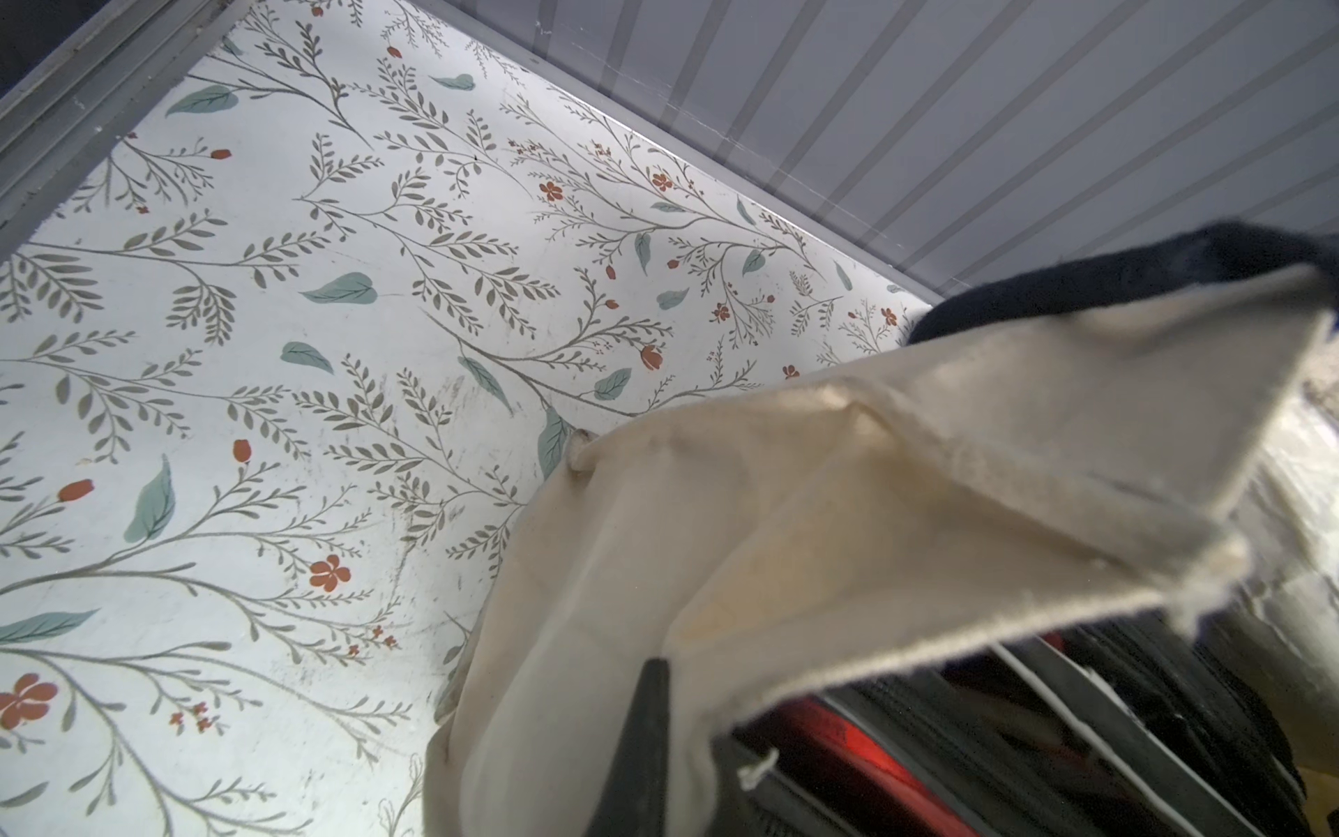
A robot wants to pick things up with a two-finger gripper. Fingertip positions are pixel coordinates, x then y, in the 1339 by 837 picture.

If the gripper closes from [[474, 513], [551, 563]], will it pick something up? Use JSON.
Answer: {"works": true}

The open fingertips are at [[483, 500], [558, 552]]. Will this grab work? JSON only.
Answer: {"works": true}

